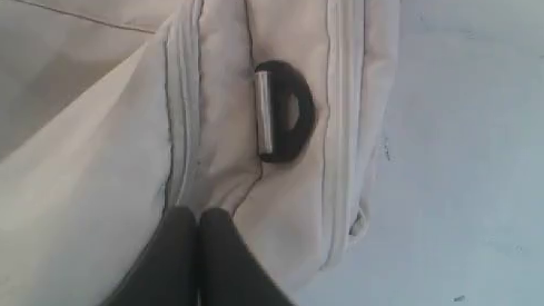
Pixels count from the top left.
<question>What's the left-right and up-down distance between where the gripper is pointing and the zipper near column 344, row 11?
(1) left by 2.6 inches, down by 1.1 inches
(2) left by 2.6 inches, up by 1.1 inches
(3) right by 2.6 inches, down by 1.1 inches
(4) right by 2.6 inches, up by 1.1 inches</question>
<answer>4</answer>
<question>how far forward must the claw go to be level with the zipper near column 344, row 11
(1) 7.4 inches
(2) 5.2 inches</question>
<answer>2</answer>
